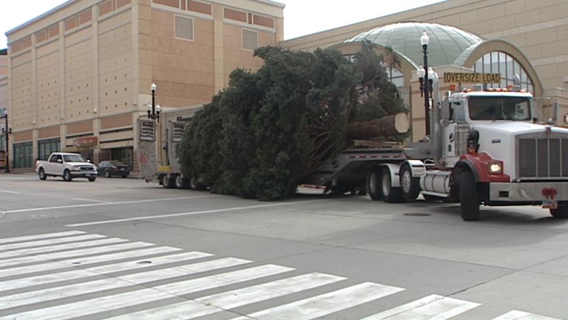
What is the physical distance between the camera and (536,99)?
567 inches

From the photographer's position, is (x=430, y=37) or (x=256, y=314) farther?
(x=430, y=37)

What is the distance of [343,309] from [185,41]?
58363mm

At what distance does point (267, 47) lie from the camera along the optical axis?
73.1 ft

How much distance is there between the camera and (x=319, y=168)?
71.9 feet

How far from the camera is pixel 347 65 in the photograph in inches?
806

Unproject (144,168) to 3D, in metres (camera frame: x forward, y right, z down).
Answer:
(30.20, -7.62, 0.45)

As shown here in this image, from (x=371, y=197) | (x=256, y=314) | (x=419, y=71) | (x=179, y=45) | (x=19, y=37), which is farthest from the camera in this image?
(x=19, y=37)

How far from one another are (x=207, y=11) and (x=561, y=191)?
56060mm

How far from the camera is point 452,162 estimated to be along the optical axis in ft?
49.0

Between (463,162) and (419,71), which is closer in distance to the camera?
(463,162)

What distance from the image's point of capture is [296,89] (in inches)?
806

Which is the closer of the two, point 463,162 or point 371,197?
point 463,162

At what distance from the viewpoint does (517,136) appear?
1244 centimetres

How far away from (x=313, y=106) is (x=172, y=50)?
42940 millimetres

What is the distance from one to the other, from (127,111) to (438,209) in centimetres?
4724

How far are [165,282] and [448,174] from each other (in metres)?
9.50

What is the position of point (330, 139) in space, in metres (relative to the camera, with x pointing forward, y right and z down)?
(21.30, 1.79, -0.77)

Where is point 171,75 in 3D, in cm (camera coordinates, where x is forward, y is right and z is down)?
(5972, -1214, -915)

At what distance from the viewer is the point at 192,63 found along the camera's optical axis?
61875 mm

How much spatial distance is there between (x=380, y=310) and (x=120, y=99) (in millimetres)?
57278

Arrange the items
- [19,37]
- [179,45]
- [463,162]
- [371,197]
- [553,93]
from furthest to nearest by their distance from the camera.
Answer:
[19,37] > [179,45] > [553,93] > [371,197] > [463,162]

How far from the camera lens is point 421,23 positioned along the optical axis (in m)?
55.7
